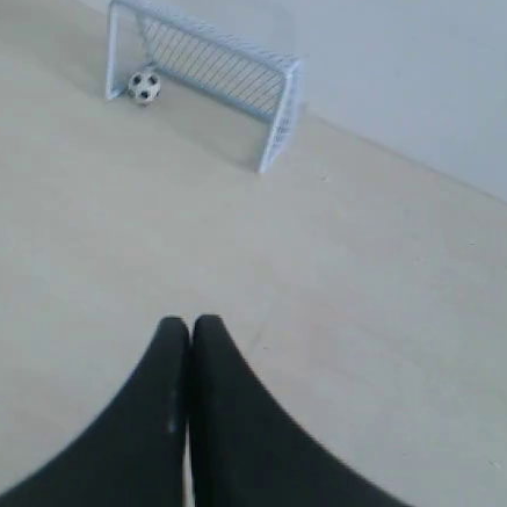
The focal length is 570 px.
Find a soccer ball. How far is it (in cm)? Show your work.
Position in the image: (143, 89)
Endpoints: (144, 71), (144, 104)
Size in pixels = 104 - 71 = 33 px
Physical size ≈ 3.9 cm
Distance from the camera = focal length · physical size / size in pixels = 570 · 3.9 / 33 = 67.4 cm
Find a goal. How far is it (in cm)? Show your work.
Position in the image: (251, 78)
Endpoints: (108, 46), (296, 122)
Size in pixels = √((296 - 108)² + (122 - 46)²) = 203 px
Physical size ≈ 22.2 cm
Distance from the camera = focal length · physical size / size in pixels = 570 · 22.2 / 203 = 62.3 cm
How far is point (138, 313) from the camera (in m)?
0.47
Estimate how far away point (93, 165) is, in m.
0.59
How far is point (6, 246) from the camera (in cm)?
50.1
